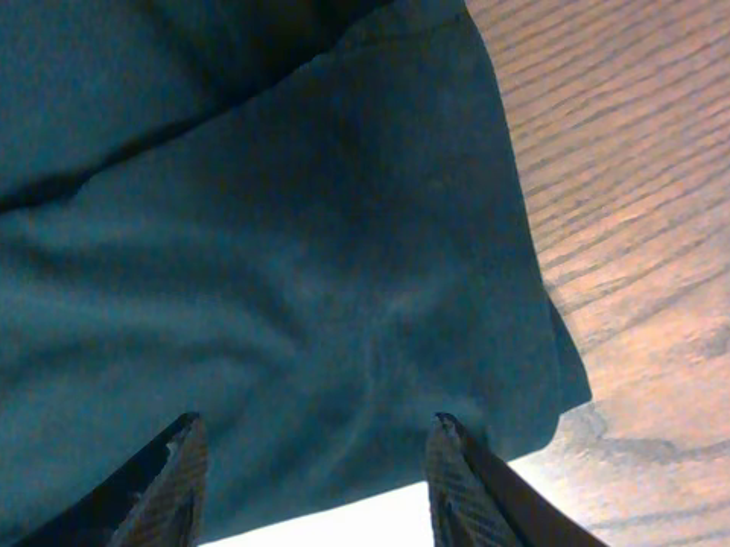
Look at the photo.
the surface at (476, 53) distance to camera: 148mm.
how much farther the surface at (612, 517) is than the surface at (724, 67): 29mm.
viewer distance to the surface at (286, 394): 163mm.
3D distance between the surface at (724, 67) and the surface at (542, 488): 150mm.
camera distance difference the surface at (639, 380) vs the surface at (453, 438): 96mm.
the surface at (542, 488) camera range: 185mm.
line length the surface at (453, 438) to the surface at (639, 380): 125mm.
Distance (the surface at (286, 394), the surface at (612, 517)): 129mm.
